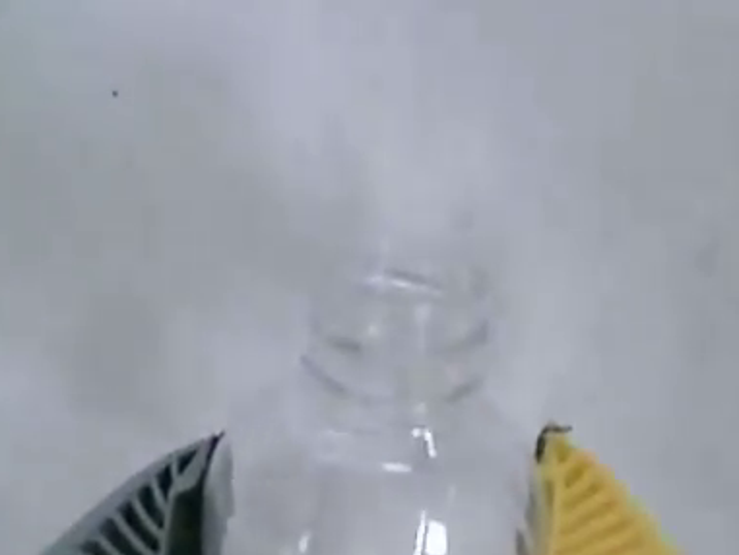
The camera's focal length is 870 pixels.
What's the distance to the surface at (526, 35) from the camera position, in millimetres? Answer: 153 millimetres.
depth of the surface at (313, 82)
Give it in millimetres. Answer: 156 millimetres.
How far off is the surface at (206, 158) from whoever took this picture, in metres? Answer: 0.158 metres.
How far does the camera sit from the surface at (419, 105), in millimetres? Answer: 155 millimetres.
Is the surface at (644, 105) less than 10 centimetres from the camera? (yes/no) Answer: No.
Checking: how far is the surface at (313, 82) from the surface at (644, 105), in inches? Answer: 2.2 inches.
